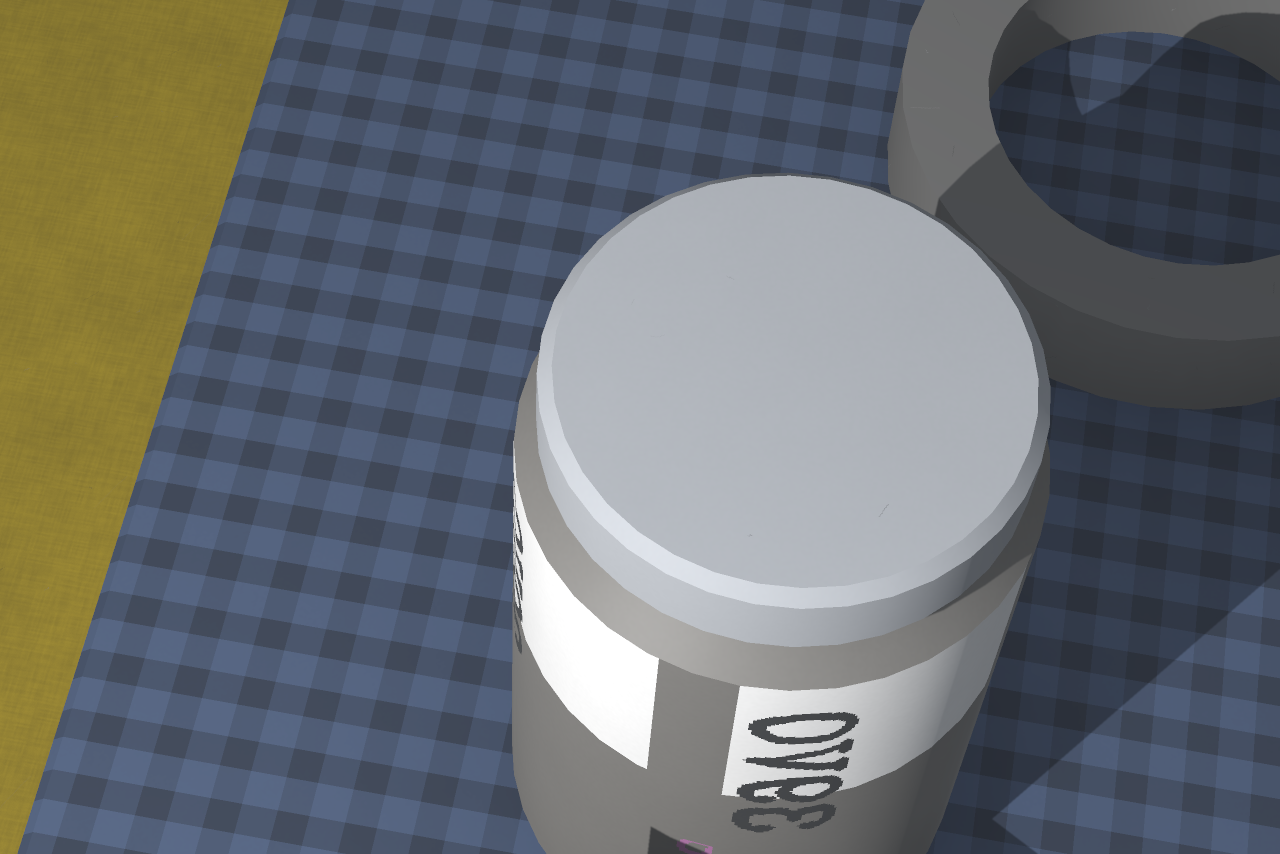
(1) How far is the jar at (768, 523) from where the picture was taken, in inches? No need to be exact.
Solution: Around 14 in.
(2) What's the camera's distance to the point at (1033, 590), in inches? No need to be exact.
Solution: Around 20 in.
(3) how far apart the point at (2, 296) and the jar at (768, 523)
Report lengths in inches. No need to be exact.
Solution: Around 52 in.
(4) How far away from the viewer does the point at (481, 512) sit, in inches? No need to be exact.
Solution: Around 20 in.
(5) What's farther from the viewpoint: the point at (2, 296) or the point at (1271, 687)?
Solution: The point at (2, 296).
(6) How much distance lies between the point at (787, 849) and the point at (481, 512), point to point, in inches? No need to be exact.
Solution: Around 4 in.
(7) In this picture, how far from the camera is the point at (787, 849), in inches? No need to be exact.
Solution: Around 16 in.
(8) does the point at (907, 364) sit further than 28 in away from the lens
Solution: Nope.
